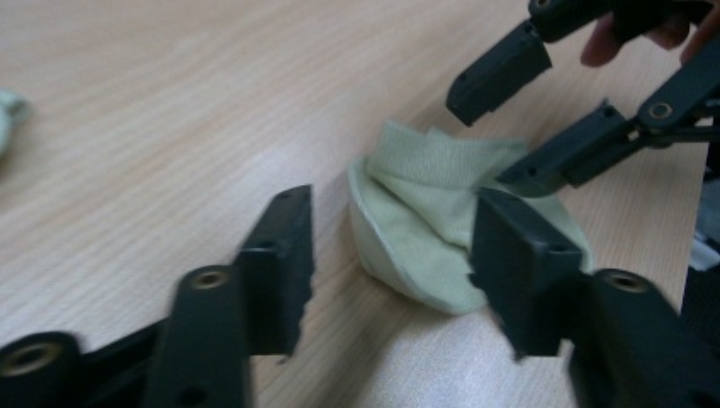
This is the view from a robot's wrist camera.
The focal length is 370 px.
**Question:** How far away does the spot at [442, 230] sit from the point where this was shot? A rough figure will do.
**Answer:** 14 cm.

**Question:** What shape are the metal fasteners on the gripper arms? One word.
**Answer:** Round

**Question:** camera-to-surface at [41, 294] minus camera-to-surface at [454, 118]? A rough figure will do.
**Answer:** -8 cm.

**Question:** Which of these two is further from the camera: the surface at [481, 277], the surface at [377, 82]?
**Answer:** The surface at [377, 82].

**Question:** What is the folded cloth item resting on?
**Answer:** The folded cloth item is resting on a wood-grain table.

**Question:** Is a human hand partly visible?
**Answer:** Yes, some fingers are visible at the top right.

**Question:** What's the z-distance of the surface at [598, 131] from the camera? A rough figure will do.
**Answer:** 11 cm.

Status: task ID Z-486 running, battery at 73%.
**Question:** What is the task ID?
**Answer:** The task ID is Z-486.

